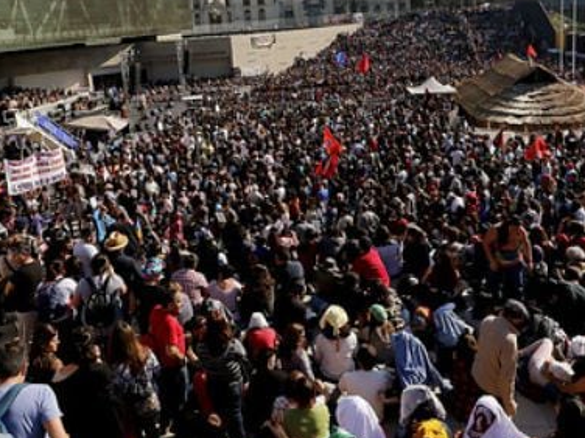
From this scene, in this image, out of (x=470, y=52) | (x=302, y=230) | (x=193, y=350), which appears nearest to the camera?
(x=193, y=350)

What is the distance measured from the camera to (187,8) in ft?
184

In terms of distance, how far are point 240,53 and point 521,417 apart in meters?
53.6

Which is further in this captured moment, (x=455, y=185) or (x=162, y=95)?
(x=162, y=95)

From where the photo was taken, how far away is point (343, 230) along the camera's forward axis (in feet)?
31.0

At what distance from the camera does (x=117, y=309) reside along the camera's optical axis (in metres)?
6.08

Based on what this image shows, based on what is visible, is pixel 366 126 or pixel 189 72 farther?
pixel 189 72

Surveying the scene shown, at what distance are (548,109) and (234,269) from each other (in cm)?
1534

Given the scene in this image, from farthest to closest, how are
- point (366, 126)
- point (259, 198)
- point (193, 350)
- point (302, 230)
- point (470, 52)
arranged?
point (470, 52) → point (366, 126) → point (259, 198) → point (302, 230) → point (193, 350)

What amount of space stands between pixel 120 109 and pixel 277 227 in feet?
95.0

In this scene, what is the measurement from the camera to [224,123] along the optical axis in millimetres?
25411

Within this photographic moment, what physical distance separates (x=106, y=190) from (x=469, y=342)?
944 cm

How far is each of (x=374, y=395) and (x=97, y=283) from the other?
8.98ft

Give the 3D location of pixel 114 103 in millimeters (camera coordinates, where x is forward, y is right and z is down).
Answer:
(37134, -10040, -6509)

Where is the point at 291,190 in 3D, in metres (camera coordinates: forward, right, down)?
(13.73, -0.03, -0.60)

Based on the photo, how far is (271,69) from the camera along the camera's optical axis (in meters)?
56.8

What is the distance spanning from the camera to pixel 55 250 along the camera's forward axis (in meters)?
7.21

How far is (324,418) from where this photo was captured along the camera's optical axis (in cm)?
434

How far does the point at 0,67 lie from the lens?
39.9 meters

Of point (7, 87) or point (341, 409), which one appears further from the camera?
point (7, 87)

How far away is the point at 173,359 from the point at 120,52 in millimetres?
51772

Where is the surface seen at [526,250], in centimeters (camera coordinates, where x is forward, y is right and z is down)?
(791, 260, 33)

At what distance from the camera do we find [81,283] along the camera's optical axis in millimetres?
6429
